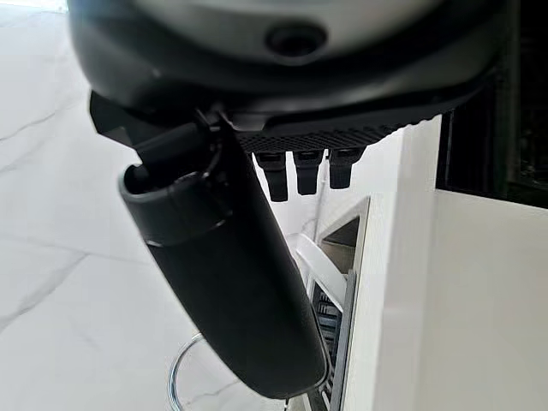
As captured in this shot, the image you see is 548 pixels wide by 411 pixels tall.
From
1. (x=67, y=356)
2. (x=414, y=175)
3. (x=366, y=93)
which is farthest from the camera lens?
(x=67, y=356)

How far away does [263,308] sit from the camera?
0.07 metres

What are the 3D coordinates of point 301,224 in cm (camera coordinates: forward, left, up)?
(74.8, -8.3, -3.0)

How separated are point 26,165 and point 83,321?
45.9 centimetres

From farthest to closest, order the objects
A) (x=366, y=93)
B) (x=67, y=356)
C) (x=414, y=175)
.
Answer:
(x=67, y=356) > (x=414, y=175) > (x=366, y=93)

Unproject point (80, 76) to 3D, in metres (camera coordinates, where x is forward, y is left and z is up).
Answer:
(0.764, 0.576, 0.411)

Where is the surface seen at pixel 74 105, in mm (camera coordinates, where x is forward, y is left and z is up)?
(749, 578, 317)

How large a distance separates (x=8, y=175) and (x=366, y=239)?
0.94 m

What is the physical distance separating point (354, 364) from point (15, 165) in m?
0.96

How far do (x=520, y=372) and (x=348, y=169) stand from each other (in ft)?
0.84

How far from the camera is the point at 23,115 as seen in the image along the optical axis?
732 mm

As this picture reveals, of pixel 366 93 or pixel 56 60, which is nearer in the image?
pixel 366 93

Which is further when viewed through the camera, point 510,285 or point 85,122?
point 85,122

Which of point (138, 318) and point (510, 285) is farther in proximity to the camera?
point (138, 318)

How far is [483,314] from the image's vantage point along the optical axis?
0.24 meters

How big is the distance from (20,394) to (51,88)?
0.82m

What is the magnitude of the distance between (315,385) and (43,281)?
0.84 m

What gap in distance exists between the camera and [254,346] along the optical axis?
0.230 feet

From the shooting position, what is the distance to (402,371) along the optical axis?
0.641 ft

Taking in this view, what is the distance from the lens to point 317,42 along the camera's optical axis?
44 millimetres

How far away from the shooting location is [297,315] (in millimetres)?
71

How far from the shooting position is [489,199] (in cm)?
26.4

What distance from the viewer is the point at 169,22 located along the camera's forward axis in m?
0.04
